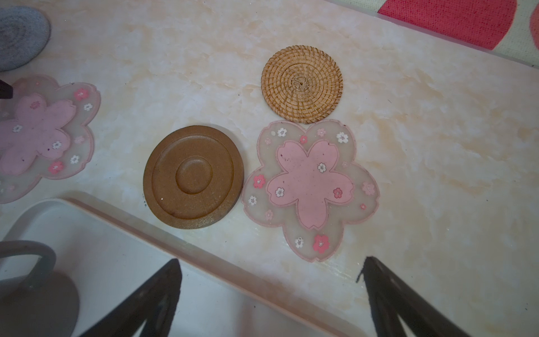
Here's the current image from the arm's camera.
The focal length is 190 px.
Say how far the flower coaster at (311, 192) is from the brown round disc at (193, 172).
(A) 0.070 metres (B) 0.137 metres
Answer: B
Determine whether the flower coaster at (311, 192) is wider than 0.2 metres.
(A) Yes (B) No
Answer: B
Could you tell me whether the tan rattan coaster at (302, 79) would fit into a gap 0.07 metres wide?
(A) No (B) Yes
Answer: A
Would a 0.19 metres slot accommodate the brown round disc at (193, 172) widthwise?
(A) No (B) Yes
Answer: B
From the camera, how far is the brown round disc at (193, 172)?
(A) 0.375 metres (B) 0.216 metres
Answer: B
